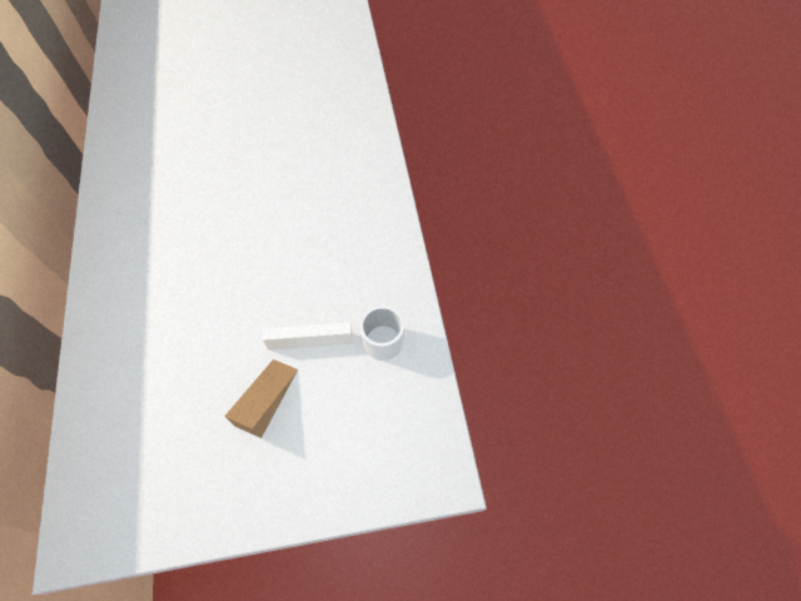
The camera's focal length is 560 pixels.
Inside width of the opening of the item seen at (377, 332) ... 0.063 metres
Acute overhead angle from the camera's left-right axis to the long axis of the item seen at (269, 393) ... 67°
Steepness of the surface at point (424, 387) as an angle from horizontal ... 0°
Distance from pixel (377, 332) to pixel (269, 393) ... 0.210 metres
